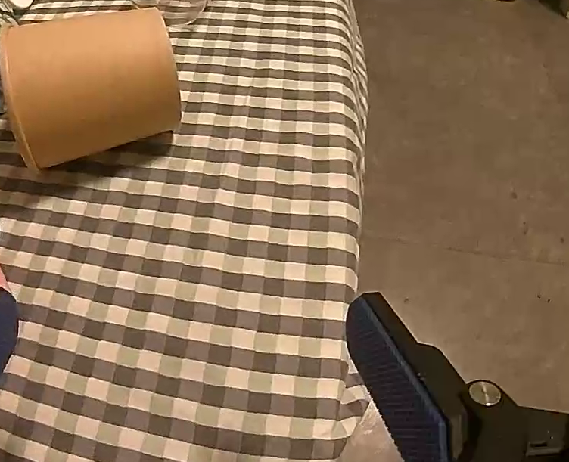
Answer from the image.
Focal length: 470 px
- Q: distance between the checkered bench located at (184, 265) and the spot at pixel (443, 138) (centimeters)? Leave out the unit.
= 90.9
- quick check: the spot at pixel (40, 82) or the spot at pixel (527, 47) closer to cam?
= spot at pixel (40, 82)
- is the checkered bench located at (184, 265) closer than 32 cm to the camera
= Yes
